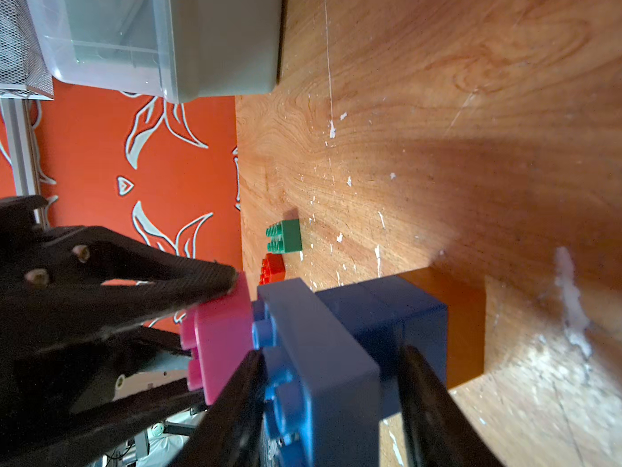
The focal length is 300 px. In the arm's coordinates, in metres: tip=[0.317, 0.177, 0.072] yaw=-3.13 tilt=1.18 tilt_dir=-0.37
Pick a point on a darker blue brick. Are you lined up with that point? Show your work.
Darker blue brick: at (385, 326)
Spot straight below the gripper: (441, 333)
Error right in the image ≈ 0.005 m, ignoring height (the point only appears left of the landing spot because of the viewpoint)
Error up in the image ≈ 0.011 m
Image right, in the arm's axes = (cos(yaw), sin(yaw)) = (cos(-3.13), sin(-3.13)) = (-1.000, -0.012)
Image up, in the arm's axes = (-sin(yaw), cos(yaw)) = (0.012, -1.000)
Move = error right × image right + error up × image up = 0.005 × (-1.000, -0.012) + 0.011 × (0.012, -1.000) = (-0.005, -0.011) m
Target = tip + move = (0.317, 0.177) + (-0.005, -0.011) = (0.312, 0.166) m
Distance to move = √((-0.005)² + (-0.011)²) = 0.012 m
Lined up (within 0.02 m)? 0.012 < 0.02, so yes
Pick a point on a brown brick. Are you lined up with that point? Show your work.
Brown brick: at (461, 326)
Spot straight below the gripper: (441, 333)
Error right in the image ≈ 0.005 m
Error up in the image ≈ 0.004 m
Image right, in the arm's axes = (cos(yaw), sin(yaw)) = (cos(-3.13), sin(-3.13)) = (-1.000, -0.012)
Image up, in the arm's axes = (-sin(yaw), cos(yaw)) = (0.012, -1.000)
Move = error right × image right + error up × image up = 0.005 × (-1.000, -0.012) + 0.004 × (0.012, -1.000) = (-0.005, -0.004) m
Target = tip + move = (0.317, 0.177) + (-0.005, -0.004) = (0.312, 0.173) m
Distance to move = √((-0.005)² + (-0.004)²) = 0.006 m
Lined up (within 0.02 m)? 0.006 < 0.02, so yes
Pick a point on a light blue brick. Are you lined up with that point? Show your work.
Light blue brick: at (321, 362)
Spot straight below the gripper: (441, 333)
Error right in the image ≈ 0.015 m, ignoring height (the point only appears left of the landing spot because of the viewpoint)
Error up in the image ≈ 0.013 m, ignoring height (the point only appears below the landing spot because of the viewpoint)
Image right, in the arm's axes = (cos(yaw), sin(yaw)) = (cos(-3.13), sin(-3.13)) = (-1.000, -0.012)
Image up, in the arm's axes = (-sin(yaw), cos(yaw)) = (0.012, -1.000)
Move = error right × image right + error up × image up = 0.015 × (-1.000, -0.012) + 0.013 × (0.012, -1.000) = (-0.015, -0.013) m
Target = tip + move = (0.317, 0.177) + (-0.015, -0.013) = (0.302, 0.164) m
Distance to move = √((-0.015)² + (-0.013)²) = 0.01985 m
Lined up (within 0.02 m)? 0.01985 < 0.02, so yes
